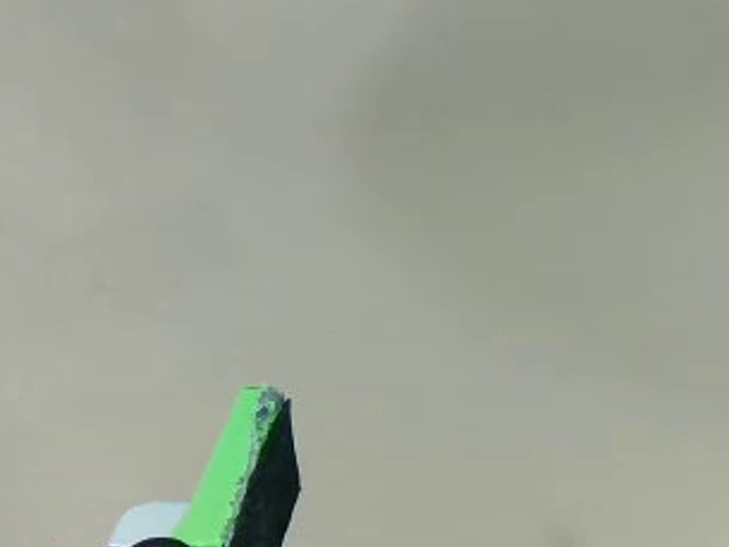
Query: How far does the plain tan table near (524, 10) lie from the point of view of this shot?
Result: 0.329m
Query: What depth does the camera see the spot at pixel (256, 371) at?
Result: 0.310m
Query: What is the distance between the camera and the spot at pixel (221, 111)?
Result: 0.331m
